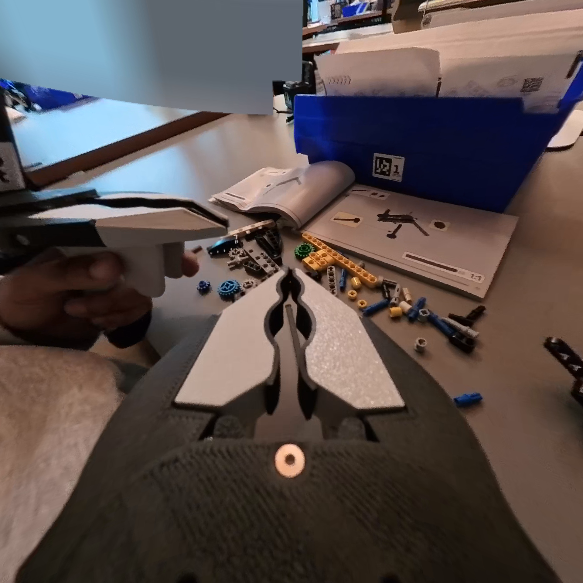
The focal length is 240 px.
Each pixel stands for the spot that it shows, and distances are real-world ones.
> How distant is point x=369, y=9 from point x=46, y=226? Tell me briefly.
Around 196.7 inches.
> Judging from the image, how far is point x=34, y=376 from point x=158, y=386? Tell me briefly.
Just about 5.3 inches.
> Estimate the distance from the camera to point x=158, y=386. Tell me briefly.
It's roughly 2.7 inches from the lens.
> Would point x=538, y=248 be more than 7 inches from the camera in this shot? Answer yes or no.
yes
